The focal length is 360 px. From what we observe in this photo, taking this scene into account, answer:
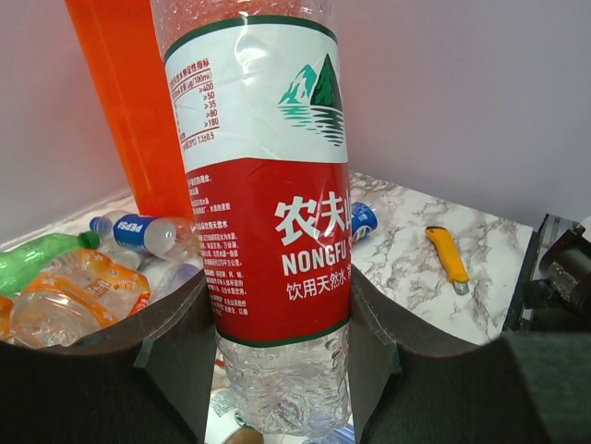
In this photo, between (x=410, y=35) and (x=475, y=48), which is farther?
(x=410, y=35)

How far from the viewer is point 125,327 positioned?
8.3cm

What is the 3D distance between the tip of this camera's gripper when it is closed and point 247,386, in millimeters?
46

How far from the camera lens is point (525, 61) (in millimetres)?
595

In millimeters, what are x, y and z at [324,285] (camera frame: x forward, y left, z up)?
(110, -8, -18)

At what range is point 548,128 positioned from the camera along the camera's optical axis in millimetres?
620

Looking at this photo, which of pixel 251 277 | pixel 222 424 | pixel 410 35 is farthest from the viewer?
pixel 410 35

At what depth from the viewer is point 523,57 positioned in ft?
1.952

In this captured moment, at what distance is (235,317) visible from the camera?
110 mm

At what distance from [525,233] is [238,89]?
70.6cm

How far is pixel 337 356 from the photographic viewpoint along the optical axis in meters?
0.117

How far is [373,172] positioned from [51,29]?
2.187 ft

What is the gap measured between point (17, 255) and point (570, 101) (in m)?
0.873

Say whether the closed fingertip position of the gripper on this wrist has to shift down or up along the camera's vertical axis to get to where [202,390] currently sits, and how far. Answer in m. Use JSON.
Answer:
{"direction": "down", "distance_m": 0.031}

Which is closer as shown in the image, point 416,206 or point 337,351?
point 337,351

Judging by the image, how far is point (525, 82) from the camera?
1.997ft

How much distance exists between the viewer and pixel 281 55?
96 mm

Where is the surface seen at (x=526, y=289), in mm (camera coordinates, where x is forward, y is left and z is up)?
(459, -292, -81)

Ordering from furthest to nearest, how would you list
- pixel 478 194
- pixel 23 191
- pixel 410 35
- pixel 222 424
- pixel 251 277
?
pixel 478 194
pixel 410 35
pixel 23 191
pixel 222 424
pixel 251 277

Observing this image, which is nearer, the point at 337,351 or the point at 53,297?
the point at 337,351

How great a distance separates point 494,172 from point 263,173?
727 millimetres

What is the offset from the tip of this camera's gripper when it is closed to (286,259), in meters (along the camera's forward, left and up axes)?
(-0.046, -0.003, 0.009)

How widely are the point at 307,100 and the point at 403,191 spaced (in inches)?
27.91

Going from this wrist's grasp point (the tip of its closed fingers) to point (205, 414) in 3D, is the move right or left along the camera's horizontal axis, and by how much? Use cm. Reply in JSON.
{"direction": "left", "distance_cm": 2.3}

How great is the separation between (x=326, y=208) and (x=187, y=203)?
1.629 ft

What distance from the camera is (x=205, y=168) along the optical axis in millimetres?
105

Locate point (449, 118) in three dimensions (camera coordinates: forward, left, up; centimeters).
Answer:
(70.7, -29.6, 21.1)
